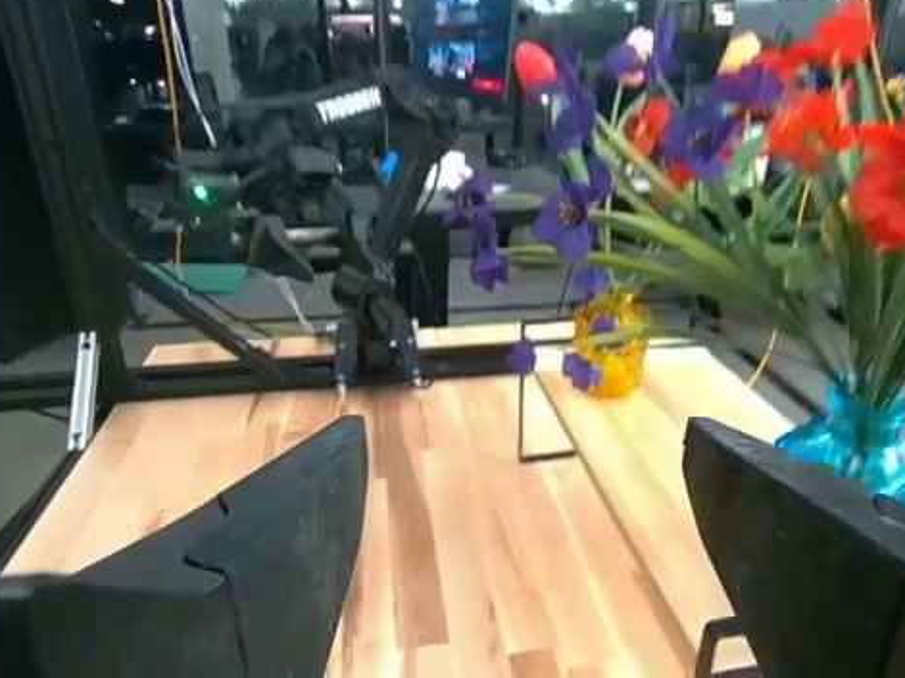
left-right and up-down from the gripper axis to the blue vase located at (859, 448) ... Right by 200 millimeters, then down by 124 millimeters.
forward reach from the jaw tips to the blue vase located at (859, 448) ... 201 millimeters.
